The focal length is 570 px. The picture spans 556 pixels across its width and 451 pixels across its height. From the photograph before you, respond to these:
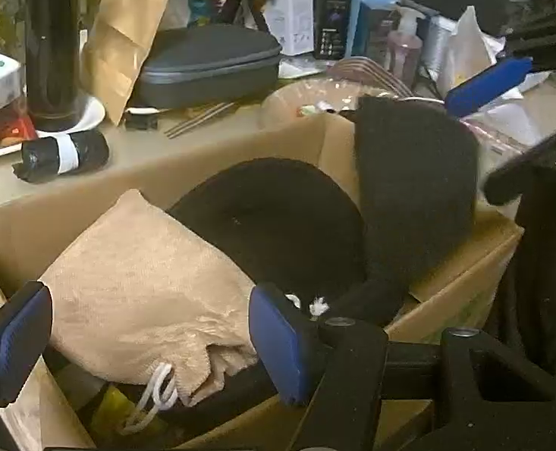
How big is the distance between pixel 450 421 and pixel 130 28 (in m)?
0.654

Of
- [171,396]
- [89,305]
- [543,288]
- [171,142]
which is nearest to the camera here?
[171,396]

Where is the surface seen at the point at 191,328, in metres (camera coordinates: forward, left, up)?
(0.234, 0.036, -0.044)

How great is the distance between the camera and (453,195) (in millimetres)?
269

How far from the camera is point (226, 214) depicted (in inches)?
12.43

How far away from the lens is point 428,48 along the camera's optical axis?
0.848 m

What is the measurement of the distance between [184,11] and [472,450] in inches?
34.66

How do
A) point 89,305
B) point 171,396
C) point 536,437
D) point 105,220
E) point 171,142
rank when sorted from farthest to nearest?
point 171,142
point 105,220
point 89,305
point 171,396
point 536,437

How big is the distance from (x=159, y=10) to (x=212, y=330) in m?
0.480

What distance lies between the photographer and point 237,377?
219 mm

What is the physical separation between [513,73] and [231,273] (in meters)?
0.201

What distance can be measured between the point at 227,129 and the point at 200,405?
0.526 metres

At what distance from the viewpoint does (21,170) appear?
52.9cm

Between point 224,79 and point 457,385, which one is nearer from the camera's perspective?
point 457,385

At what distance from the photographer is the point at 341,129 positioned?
1.254 feet

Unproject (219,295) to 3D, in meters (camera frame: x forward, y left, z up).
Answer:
(0.256, 0.026, -0.032)

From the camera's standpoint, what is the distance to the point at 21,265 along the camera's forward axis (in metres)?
0.271

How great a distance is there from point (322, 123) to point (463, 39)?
1.531ft

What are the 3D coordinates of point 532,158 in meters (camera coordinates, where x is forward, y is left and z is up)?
(0.233, -0.115, 0.027)

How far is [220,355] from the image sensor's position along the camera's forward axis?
0.731 ft

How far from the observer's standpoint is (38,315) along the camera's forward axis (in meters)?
0.122

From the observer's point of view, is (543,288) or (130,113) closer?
(543,288)

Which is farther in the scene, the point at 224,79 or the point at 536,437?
the point at 224,79
